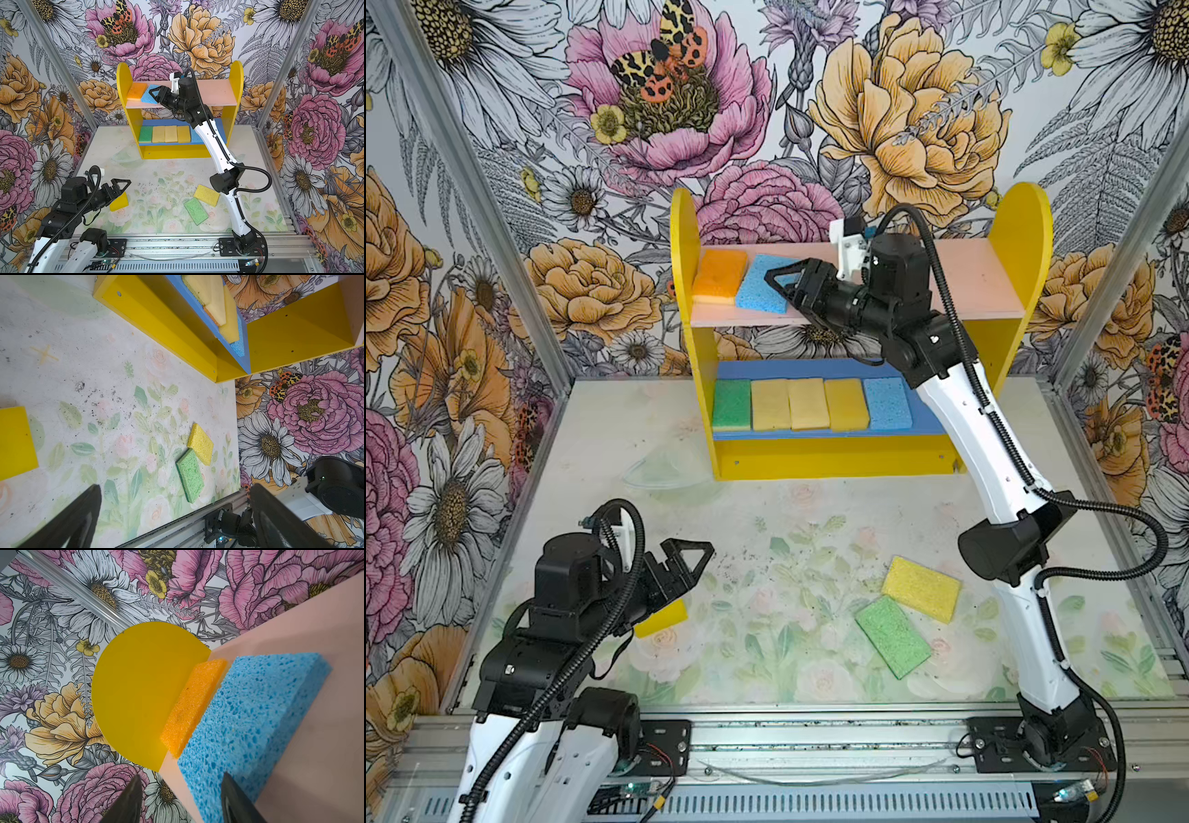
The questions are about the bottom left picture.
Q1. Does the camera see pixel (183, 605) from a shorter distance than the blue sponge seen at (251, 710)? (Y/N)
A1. N

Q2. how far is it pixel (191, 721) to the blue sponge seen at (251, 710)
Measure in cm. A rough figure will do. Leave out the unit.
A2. 7

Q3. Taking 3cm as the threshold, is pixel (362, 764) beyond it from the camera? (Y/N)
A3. Y

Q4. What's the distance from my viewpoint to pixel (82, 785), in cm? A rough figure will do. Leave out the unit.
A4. 51

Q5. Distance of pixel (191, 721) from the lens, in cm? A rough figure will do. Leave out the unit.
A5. 16

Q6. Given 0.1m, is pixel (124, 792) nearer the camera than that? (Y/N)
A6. Y

